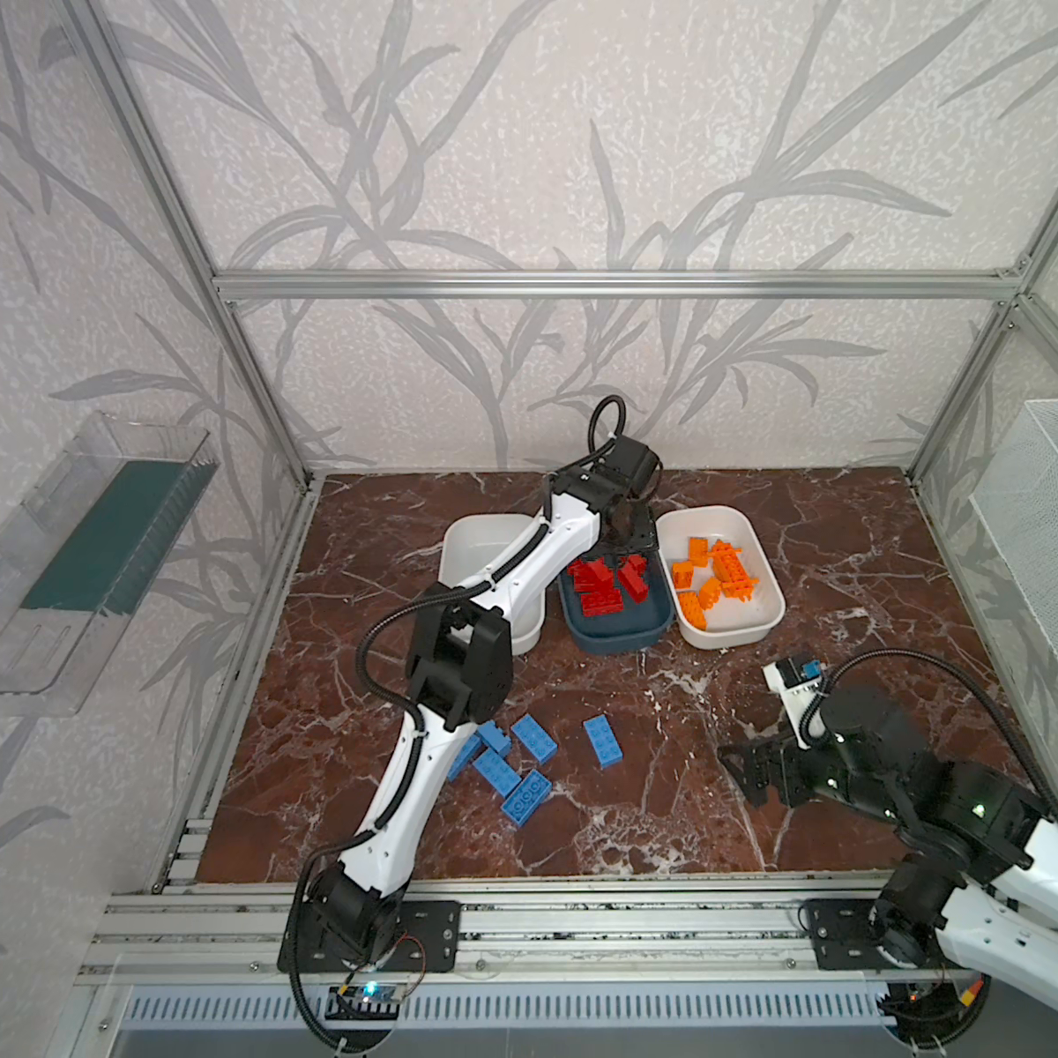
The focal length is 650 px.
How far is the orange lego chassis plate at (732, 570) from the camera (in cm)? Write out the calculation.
Opposite edges: (715, 539), (748, 600)
Actual span ≈ 11.2 cm
Span in pixels = √((748 − 715)² + (600 − 539)²) = 69 px
Depth = focal length × actual span ÷ span in pixels = 650 × 11.2 ÷ 69 = 105.5 cm
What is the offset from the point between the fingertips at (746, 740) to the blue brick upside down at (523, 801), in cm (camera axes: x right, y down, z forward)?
-26.7, 10.4, 7.7
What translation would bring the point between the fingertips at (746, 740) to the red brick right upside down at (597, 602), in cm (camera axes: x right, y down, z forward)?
-16.8, -13.1, 26.3
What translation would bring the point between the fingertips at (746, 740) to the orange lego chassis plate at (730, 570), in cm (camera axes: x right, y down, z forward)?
4.4, -18.0, 27.8
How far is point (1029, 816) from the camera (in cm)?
51.3
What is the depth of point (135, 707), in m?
0.829
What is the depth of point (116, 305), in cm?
79.4
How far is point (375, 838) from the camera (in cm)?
64.4
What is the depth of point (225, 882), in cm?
79.2
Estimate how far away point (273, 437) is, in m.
1.139
